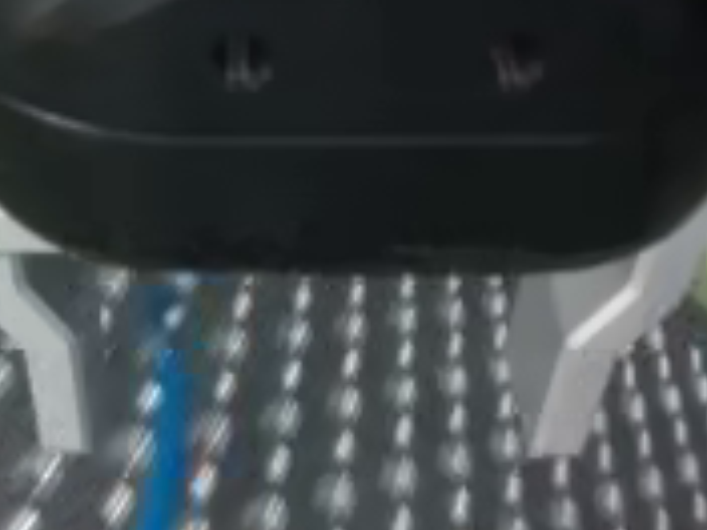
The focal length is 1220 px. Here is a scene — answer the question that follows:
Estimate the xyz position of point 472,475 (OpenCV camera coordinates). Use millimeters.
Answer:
(25, 46, 265)

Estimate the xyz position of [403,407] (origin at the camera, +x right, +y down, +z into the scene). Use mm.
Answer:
(11, 31, 269)

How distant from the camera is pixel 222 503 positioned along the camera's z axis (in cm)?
21.6

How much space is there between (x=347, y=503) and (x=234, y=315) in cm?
5.0

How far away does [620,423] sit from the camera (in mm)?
317

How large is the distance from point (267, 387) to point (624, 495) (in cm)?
9.7

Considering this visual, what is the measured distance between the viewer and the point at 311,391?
256mm

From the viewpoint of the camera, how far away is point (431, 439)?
0.875 feet

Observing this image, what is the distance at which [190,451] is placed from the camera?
0.222m

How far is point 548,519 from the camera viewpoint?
269 mm

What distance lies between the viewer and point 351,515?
233 millimetres

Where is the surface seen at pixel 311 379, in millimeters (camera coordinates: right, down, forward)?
(-9, 24, 259)

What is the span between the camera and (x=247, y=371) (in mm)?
249

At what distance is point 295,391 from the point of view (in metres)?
0.253
